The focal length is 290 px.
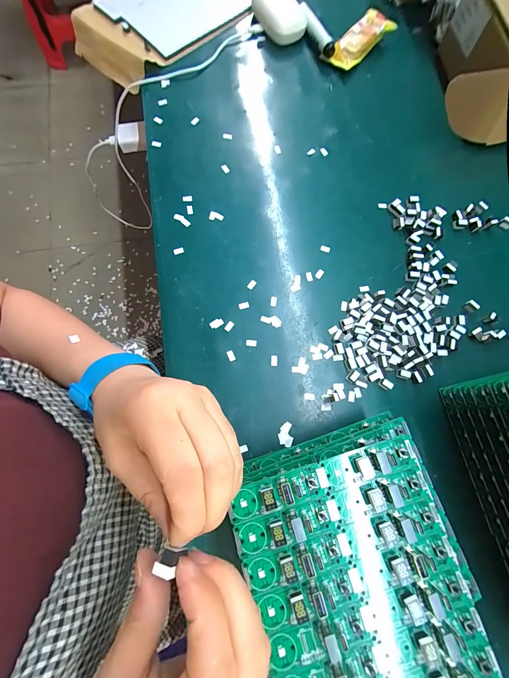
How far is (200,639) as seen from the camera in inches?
4.22

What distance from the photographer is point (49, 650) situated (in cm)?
14.4

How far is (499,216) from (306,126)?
0.914 ft

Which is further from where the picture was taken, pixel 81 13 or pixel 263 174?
pixel 81 13

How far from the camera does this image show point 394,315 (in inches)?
12.98

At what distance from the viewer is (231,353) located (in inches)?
12.64

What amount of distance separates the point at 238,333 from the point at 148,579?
0.764 feet

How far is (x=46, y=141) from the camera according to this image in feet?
3.558

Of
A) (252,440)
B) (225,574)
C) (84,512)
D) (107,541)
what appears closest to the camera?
(225,574)

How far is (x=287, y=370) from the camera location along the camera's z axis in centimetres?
32.4

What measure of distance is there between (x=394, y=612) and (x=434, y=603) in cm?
2.5

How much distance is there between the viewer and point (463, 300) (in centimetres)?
34.9

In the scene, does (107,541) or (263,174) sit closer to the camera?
(107,541)

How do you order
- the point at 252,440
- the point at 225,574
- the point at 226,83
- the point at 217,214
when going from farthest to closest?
the point at 226,83, the point at 217,214, the point at 252,440, the point at 225,574

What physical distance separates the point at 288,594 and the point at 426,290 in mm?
329

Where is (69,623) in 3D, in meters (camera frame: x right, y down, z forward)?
(-0.099, 0.153, 0.154)

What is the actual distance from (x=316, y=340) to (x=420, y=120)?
14.86 inches

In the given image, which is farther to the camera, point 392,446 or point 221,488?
point 392,446

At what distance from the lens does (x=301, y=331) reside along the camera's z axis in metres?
0.334

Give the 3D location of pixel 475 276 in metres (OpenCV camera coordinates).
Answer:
(0.278, -0.078, 0.366)

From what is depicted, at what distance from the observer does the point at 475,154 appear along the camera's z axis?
1.342 feet

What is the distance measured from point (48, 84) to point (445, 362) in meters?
1.746

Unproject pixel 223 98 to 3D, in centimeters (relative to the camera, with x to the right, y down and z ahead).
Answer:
(-4.3, -33.1, 40.1)
